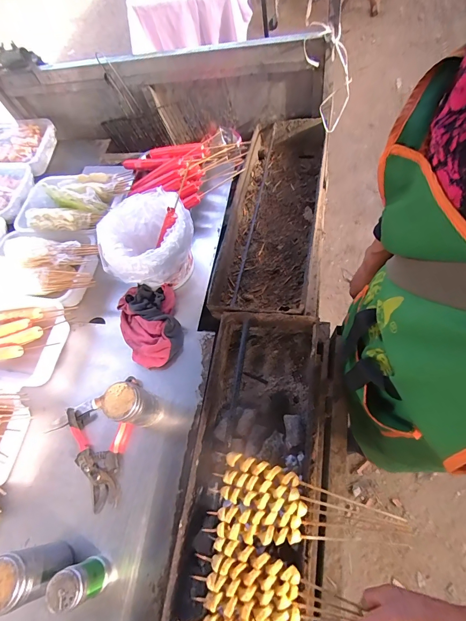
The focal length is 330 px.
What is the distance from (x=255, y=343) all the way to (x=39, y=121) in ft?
3.232

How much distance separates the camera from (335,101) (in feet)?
2.554

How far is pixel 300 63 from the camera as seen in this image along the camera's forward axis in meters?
0.760

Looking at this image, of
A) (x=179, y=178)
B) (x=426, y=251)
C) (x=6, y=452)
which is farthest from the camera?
(x=179, y=178)

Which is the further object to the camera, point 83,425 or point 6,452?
point 83,425

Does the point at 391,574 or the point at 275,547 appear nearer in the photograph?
the point at 275,547

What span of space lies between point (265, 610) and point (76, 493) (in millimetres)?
376

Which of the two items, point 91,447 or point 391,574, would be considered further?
point 391,574

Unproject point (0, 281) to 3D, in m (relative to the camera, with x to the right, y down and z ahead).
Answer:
(-0.530, -0.066, 0.743)

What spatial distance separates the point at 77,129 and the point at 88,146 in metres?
0.092

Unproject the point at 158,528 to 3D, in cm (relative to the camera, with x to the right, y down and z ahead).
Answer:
(-12.5, 36.8, 55.2)

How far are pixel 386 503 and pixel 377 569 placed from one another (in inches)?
7.49

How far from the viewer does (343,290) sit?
1.468 m

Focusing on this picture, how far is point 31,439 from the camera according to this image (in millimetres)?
659

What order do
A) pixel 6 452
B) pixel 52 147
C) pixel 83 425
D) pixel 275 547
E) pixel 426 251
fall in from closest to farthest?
pixel 426 251 → pixel 275 547 → pixel 6 452 → pixel 83 425 → pixel 52 147

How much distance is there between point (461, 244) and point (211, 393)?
1.550 feet

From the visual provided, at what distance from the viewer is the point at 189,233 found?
0.671 meters

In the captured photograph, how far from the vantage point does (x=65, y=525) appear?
582 millimetres

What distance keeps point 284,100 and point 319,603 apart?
1154mm

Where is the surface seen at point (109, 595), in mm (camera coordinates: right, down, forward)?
(-204, 470, 538)

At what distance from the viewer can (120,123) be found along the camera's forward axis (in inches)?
38.39

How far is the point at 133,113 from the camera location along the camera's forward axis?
0.928m

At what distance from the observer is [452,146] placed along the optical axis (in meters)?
0.229
